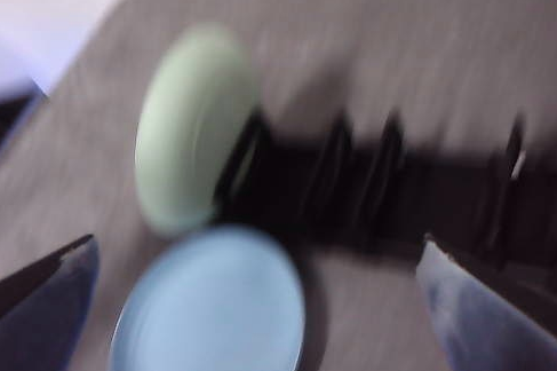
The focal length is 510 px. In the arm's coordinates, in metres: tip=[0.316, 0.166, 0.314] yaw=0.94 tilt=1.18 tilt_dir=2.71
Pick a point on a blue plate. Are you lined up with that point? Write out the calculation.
Blue plate: pixel (212, 328)
Where the gripper would land if lowered straight down: below the image
Error right in the image ≈ -0.189 m
Error up in the image ≈ 0.140 m
Image right, in the arm's axes = (cos(yaw), sin(yaw)) = (cos(0.94), sin(0.94)) = (0.590, 0.808)
Image up, in the arm's axes = (-sin(yaw), cos(yaw)) = (-0.808, 0.590)
Move = error right × image right + error up × image up = -0.189 × (0.590, 0.808) + 0.140 × (-0.808, 0.590) = (-0.225, -0.070) m
Target = tip + move = (0.316, 0.166) + (-0.225, -0.070) = (0.091, 0.096) m
Length of the move = √((-0.225)² + (-0.070)²) = 0.236 m
Lined up (within 0.02 m)? 0.236 ≥ 0.02, so no
